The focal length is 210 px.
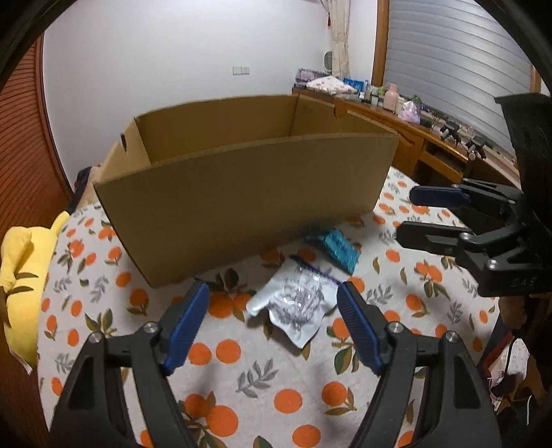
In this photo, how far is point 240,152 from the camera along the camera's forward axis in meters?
0.134

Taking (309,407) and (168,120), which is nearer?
(309,407)

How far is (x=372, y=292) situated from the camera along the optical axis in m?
0.194

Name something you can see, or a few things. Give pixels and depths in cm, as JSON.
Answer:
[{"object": "white packet", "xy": [296, 306], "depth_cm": 16.5}, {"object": "orange-print bed cover", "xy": [241, 372], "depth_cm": 13.6}]

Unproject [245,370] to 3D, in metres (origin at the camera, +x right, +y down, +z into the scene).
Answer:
(-0.022, 0.111, 0.137)

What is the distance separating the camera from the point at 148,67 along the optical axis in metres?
1.182

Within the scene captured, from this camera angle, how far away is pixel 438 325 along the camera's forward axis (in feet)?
0.521

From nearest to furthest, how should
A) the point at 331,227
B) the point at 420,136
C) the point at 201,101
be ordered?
the point at 331,227 < the point at 201,101 < the point at 420,136

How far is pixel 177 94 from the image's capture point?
1.506m

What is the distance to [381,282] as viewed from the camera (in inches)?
8.00

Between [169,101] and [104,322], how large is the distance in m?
2.023

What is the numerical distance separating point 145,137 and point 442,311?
47.9cm

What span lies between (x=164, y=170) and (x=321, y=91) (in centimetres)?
197.8

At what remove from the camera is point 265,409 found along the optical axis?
11.4 cm

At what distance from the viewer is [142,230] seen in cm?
13.6

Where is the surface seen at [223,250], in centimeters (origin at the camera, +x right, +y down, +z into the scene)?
(-4.7, 2.1, 19.5)

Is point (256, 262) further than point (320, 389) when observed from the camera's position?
Yes

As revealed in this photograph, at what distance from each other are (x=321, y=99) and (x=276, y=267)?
1987 mm
